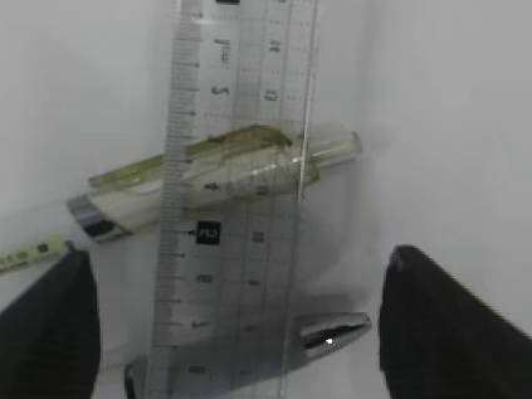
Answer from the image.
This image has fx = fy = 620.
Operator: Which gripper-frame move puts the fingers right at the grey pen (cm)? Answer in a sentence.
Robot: Travel 1.9 cm to the right, 2.5 cm down and 0.8 cm forward.
